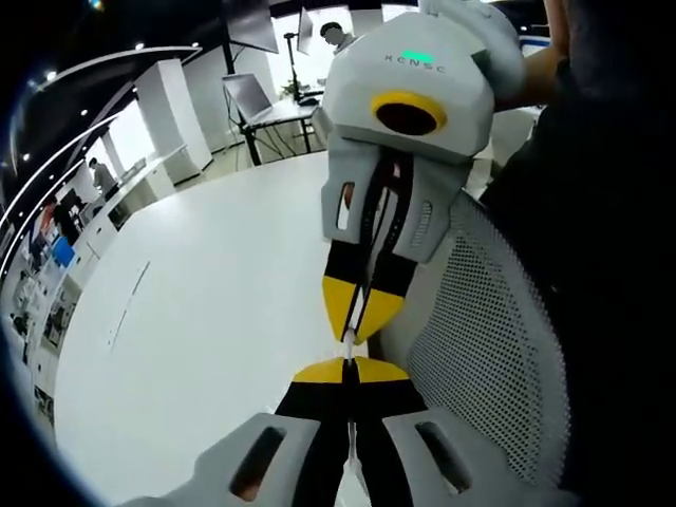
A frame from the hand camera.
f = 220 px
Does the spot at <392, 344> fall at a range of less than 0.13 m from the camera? No.
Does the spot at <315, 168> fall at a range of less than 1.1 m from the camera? Yes.
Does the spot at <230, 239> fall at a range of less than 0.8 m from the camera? Yes.
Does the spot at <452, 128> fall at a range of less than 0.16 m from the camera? Yes.
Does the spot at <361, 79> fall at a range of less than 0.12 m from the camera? Yes.
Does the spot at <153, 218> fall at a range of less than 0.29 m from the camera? No.
